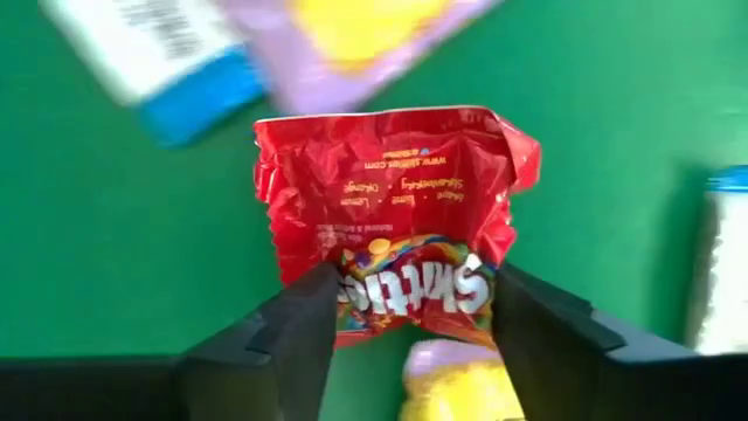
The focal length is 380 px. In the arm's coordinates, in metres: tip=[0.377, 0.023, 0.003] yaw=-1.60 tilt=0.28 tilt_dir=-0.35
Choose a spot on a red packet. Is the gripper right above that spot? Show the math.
Red packet: at (386, 185)
Where the gripper would land: (418, 277)
Offset right in the picture: about -0.011 m
Offset up in the picture: about 0.027 m
Picture right, in the arm's axes = (cos(yaw), sin(yaw)) = (cos(-1.60), sin(-1.60)) = (-0.029, -1.000)
Picture up, in the arm's axes = (-sin(yaw), cos(yaw)) = (1.000, -0.029)
Move = offset right * picture right + offset up * picture up = -0.011 * (-0.029, -1.000) + 0.027 * (1.000, -0.029) = (0.027, 0.010) m
Goal = tip + move = (0.377, 0.023) + (0.027, 0.010) = (0.404, 0.033) m
Distance to move = sqrt(0.027^2 + 0.010^2) = 0.029 m
Lined up (within 0.02 m)? 0.029 >= 0.02, so no
